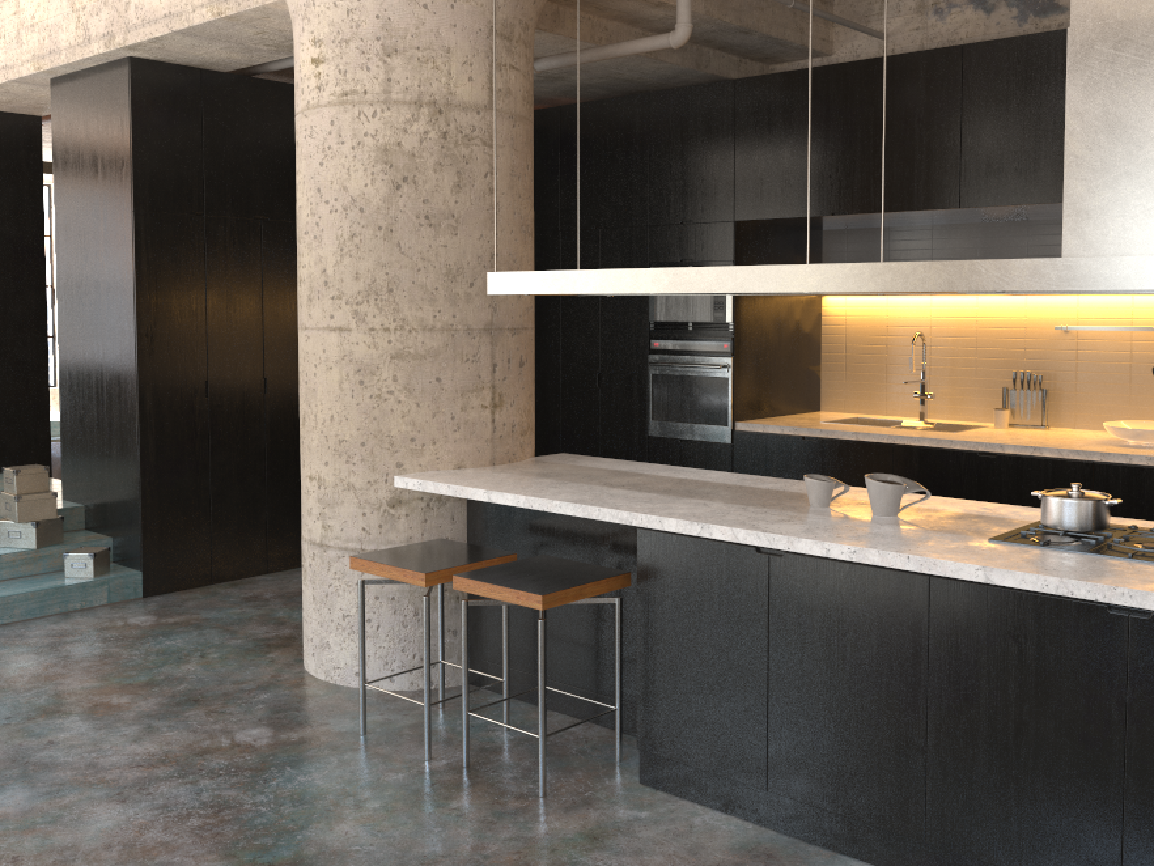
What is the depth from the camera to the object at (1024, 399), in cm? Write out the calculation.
Opposite edges: (1025, 371), (1025, 427)
Real size parallel to the image plane ≈ 33.0 cm
Apparent size = 427 - 371 = 56 px
Focal length ≈ 1160 px
Distance = focal length · real size / apparent size = 1160 · 33.0 / 56 = 683.6 cm
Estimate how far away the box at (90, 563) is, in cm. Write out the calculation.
Opposite edges: (64, 562), (110, 562)
Real size parallel to the image plane ≈ 26.0 cm
Apparent size = 110 - 64 = 46 px
Distance = focal length · real size / apparent size = 1160 · 26.0 / 46 = 655.7 cm
